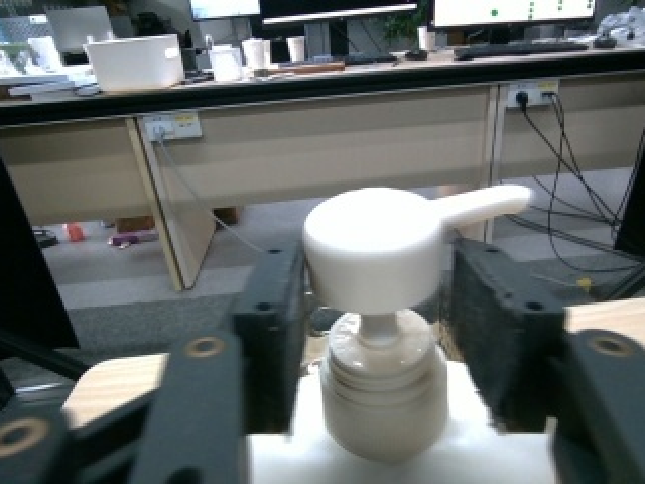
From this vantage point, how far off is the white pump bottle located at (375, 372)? 9.2 cm
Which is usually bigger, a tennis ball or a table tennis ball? A tennis ball is bigger than a table tennis ball.
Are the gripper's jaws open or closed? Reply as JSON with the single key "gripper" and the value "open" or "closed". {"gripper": "open"}
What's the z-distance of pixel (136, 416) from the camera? 6.6 cm
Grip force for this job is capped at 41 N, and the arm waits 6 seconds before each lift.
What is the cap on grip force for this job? The grip force is capped at 41 N.
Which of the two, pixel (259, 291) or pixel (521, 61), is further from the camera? pixel (521, 61)
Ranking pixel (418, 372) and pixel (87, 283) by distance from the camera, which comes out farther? pixel (87, 283)
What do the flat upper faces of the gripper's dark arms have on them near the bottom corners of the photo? They have round, brass-coloured rings set into them.
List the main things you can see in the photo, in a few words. Pump bottle, gripper jaws, desk, monitors, cups, cables, wall sockets
